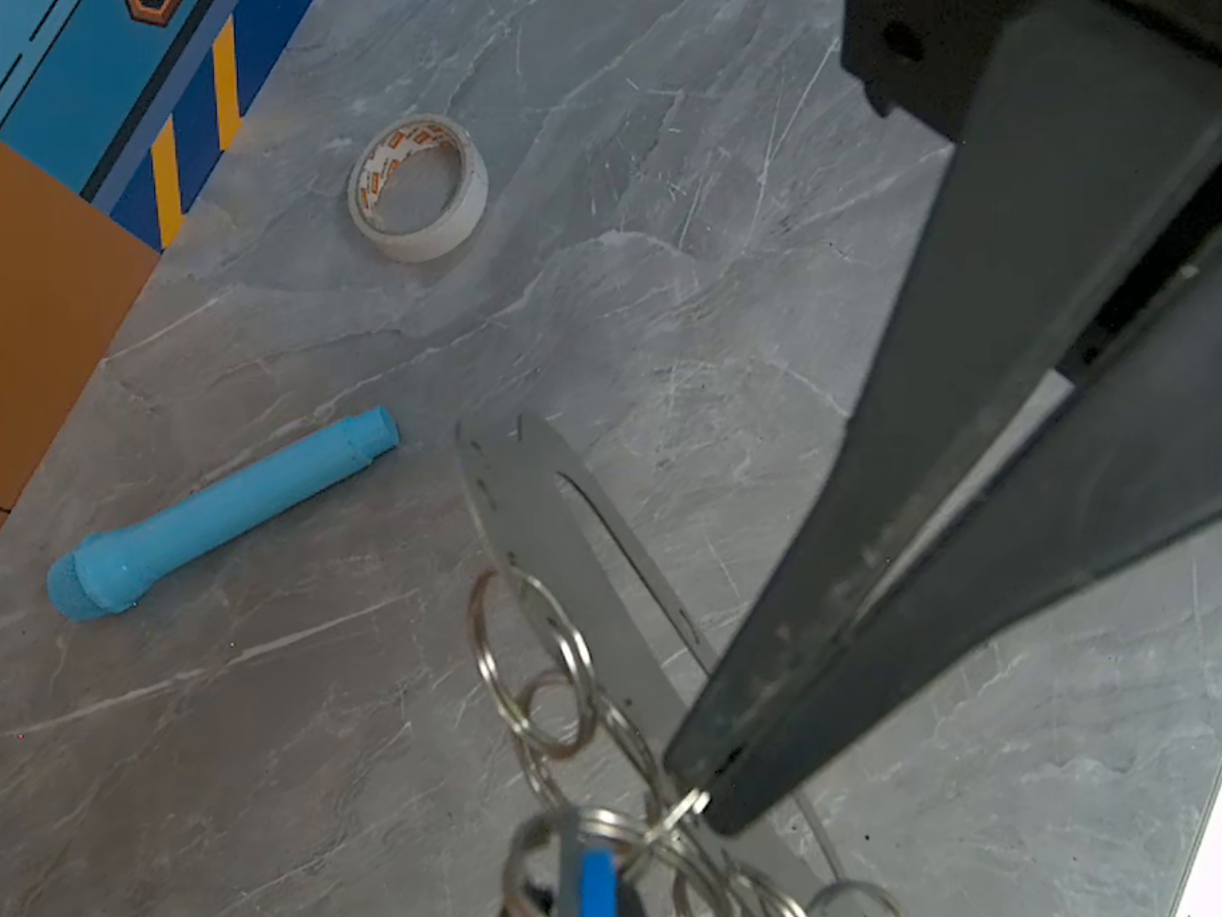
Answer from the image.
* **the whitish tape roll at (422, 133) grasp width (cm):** 9.1
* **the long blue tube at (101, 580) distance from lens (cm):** 54.6
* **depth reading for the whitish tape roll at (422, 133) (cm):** 61.4
